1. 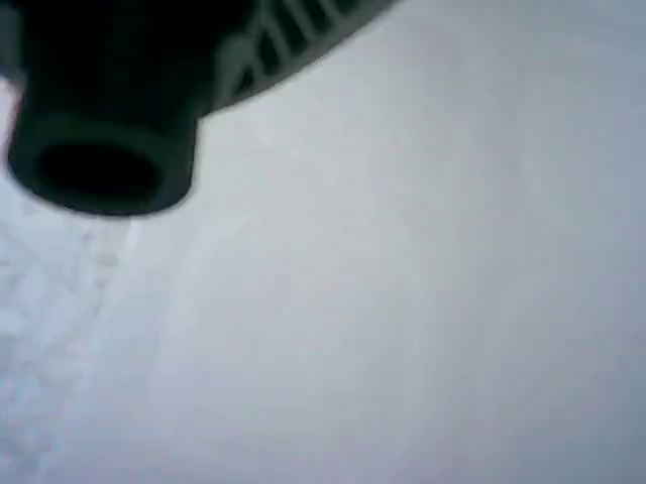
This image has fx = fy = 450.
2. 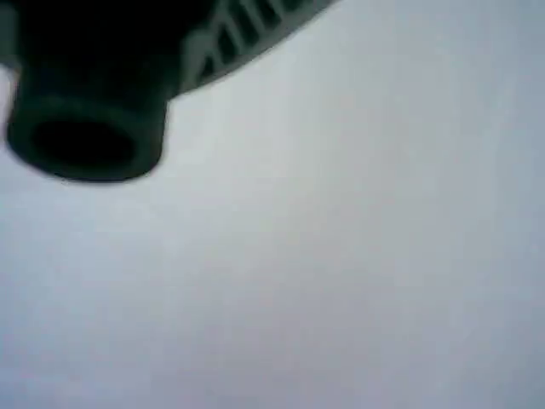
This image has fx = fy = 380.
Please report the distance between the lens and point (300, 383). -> ~24.5 cm
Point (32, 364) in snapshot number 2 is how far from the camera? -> ~24.1 cm
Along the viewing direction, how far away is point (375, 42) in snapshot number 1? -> ~20.0 cm
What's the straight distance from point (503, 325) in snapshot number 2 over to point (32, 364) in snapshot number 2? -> ~30.2 cm
